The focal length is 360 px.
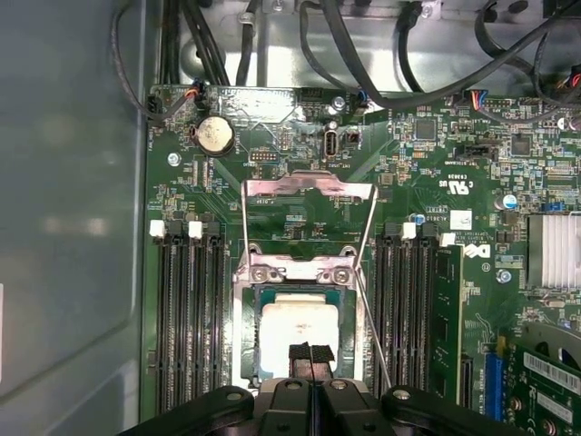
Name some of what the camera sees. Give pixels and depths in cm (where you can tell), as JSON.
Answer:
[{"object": "socket", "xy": [344, 305], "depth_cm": 20.8}, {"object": "green motherboard", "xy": [427, 190], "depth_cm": 21.4}, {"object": "metal load plate", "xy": [309, 192]}]

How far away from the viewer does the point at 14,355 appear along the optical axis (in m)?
0.113

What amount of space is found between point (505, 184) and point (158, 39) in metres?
0.233

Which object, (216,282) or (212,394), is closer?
(212,394)

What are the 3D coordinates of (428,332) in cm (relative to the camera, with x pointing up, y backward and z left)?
(-6.5, -20.9, -8.1)

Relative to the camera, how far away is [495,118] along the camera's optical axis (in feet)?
0.654

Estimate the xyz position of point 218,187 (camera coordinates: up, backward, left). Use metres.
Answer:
(0.021, -0.211, 0.042)

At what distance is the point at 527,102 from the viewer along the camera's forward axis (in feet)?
0.704

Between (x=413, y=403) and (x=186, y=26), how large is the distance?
239 millimetres

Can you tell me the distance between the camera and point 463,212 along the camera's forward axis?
0.214 m

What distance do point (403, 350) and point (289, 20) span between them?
0.215 m

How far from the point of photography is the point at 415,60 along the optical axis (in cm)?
22.9

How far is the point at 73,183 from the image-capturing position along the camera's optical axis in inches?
5.59

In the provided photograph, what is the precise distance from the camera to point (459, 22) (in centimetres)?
23.0

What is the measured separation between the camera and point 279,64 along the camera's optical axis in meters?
0.228

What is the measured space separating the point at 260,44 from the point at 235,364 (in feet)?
0.649

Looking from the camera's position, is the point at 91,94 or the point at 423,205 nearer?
the point at 91,94
